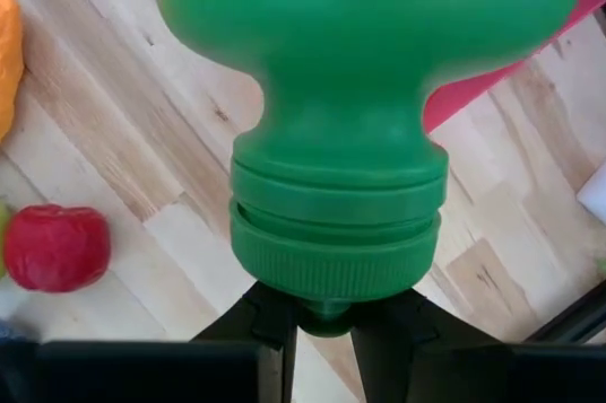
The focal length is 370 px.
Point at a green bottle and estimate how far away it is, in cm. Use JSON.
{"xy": [340, 167], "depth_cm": 7.1}
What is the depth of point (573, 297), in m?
0.333
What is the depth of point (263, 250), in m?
0.077
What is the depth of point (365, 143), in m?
0.072
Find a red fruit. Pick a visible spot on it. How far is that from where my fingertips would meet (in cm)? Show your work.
Where the fingertips would meet: at (323, 267), depth ≈ 10.9 cm
Red fruit: at (57, 248), depth ≈ 23.1 cm
Ahead = object depth - fingertip depth = 23.1 - 10.9 = 12.2 cm
Right of the fingertips ≈ -15.6 cm
Down from the fingertips ≈ 1.0 cm
Straight-line distance = sqrt(ahead^2 + right^2 + down^2) = sqrt(12.2^2 + (-15.6)^2 + 1.0^2) = 19.8 cm
